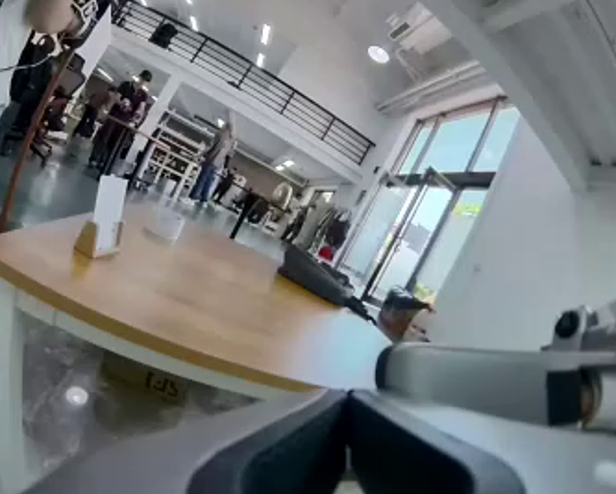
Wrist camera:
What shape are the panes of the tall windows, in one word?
Rectangular

Determine whether point (411, 302) is located at a distance greater than 2 metres from the camera. Reply YES or NO.
YES

the depth at point (568, 163), in m? Number only.
1.93

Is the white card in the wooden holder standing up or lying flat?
The white card is standing up in its holder.

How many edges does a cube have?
Twelve edges

closer one? the card located at (106, 217) / point (248, 82)
card located at (106, 217)

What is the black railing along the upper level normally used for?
It is normally used to keep people from falling off the upper level.

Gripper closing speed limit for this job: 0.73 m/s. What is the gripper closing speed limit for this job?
The gripper closing speed limit is 0.73 m/s.

